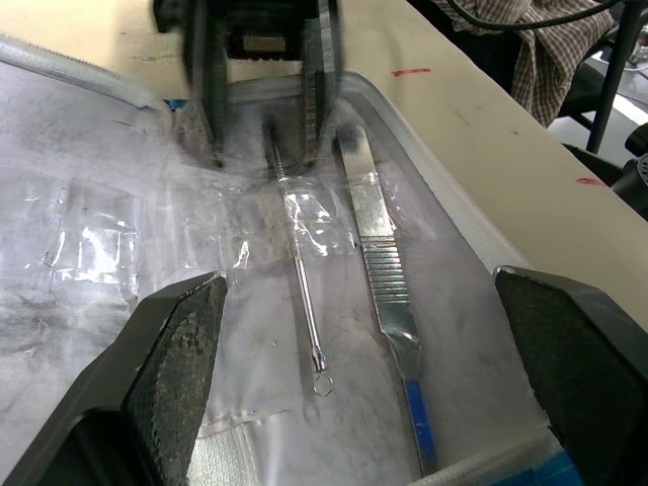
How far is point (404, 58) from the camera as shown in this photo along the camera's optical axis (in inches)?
8.41

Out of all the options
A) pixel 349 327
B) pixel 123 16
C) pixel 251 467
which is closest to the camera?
pixel 251 467

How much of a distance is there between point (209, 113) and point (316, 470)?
0.11m

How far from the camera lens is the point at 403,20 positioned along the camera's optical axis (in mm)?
247

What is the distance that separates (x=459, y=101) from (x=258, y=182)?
110 mm

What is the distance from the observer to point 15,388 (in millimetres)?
77

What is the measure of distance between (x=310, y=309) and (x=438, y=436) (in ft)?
0.13

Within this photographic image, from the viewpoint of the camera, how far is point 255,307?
3.93 inches

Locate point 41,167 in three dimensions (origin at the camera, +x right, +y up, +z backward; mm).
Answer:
(-81, 21, -112)

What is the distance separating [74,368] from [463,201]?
11.1 centimetres

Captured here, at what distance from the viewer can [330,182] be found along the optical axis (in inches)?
5.09

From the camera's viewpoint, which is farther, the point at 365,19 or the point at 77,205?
the point at 365,19

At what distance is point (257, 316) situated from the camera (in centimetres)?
9.8

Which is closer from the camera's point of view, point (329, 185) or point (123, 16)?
point (329, 185)

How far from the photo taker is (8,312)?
85 millimetres

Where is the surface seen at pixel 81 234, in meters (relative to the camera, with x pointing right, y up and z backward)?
(-0.063, 0.002, -0.103)

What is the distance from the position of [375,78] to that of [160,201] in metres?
0.13

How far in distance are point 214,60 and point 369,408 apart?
0.387 feet

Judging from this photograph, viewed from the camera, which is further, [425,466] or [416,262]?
[416,262]

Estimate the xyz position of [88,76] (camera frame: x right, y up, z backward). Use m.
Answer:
(-0.086, 0.060, -0.143)

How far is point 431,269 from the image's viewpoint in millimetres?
109

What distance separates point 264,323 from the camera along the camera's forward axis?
0.319 feet

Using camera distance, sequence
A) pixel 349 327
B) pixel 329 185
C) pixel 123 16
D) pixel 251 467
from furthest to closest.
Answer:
1. pixel 123 16
2. pixel 329 185
3. pixel 349 327
4. pixel 251 467
